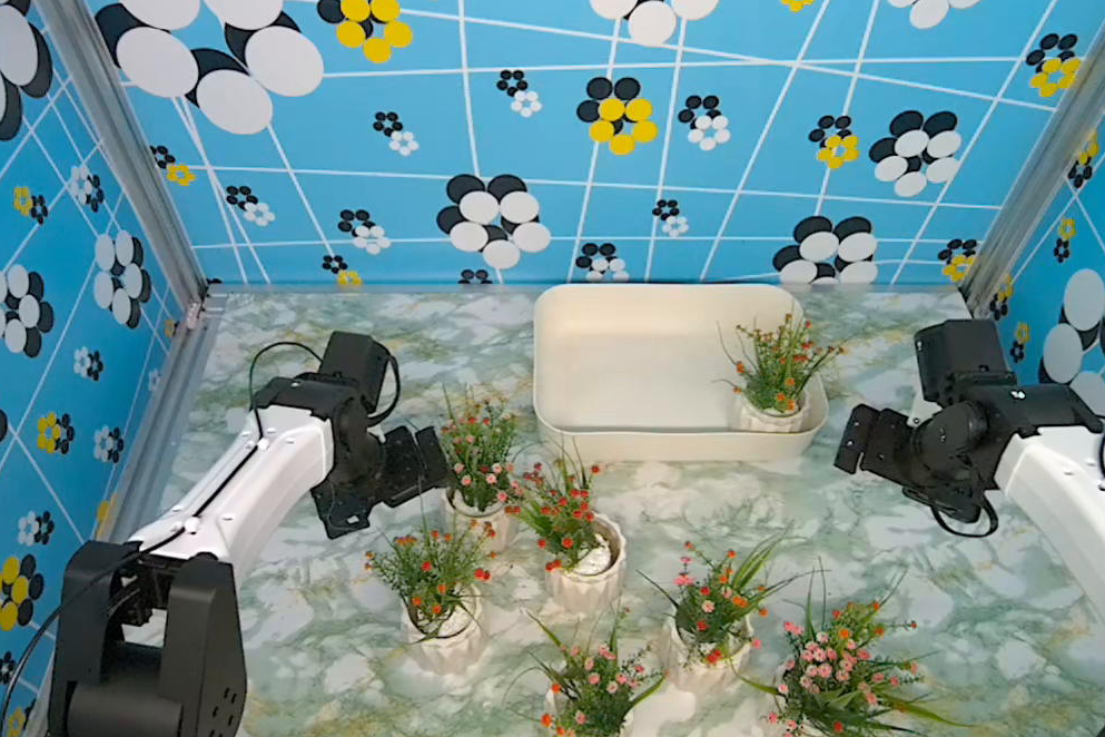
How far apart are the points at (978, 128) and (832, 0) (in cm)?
28.8
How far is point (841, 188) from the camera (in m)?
1.124
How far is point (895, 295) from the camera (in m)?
1.234
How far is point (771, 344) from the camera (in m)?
1.002
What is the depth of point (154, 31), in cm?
95.6
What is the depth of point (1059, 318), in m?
1.082
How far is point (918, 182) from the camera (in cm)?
112.3
